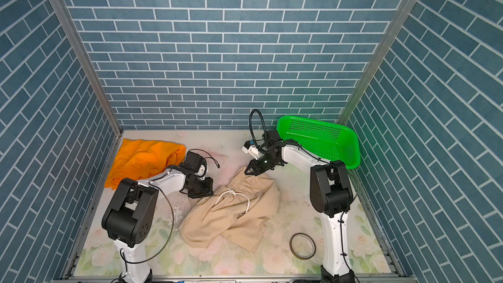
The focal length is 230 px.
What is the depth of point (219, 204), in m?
0.90
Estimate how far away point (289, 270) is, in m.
0.81
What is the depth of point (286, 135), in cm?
122.2
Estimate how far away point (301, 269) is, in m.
0.81
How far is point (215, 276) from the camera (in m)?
0.81
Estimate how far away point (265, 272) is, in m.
0.80
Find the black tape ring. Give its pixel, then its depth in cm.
(292, 252), 83.7 cm
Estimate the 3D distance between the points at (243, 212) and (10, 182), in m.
0.72
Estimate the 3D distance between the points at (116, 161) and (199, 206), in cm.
47.8
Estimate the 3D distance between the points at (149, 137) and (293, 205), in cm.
79.5
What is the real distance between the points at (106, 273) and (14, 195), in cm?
38.6
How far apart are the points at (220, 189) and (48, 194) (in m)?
0.61
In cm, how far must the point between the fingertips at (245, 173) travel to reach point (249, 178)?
3.2
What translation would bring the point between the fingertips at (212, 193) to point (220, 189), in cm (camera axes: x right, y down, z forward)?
3.2, -1.5, -0.1
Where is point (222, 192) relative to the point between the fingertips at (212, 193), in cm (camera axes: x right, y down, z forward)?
4.3, -0.8, -2.8
